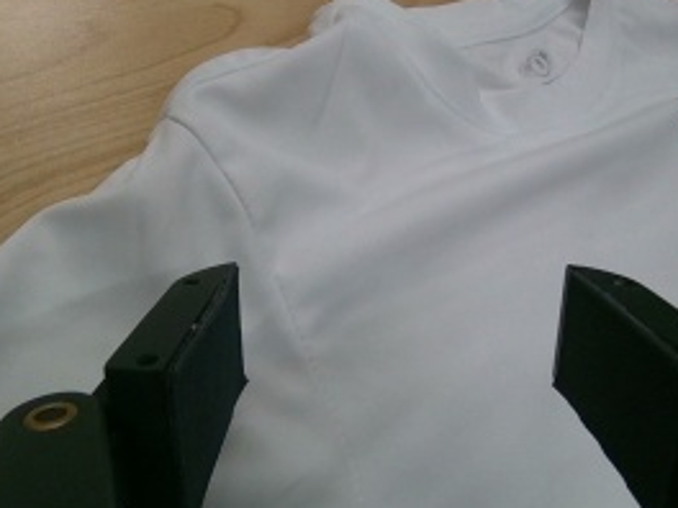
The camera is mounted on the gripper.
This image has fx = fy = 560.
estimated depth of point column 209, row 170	12.2 cm
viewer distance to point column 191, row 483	6.8 cm
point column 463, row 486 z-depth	11.8 cm
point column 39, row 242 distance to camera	10.4 cm
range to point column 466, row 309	14.1 cm
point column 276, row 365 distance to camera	11.7 cm
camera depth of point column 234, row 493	10.5 cm
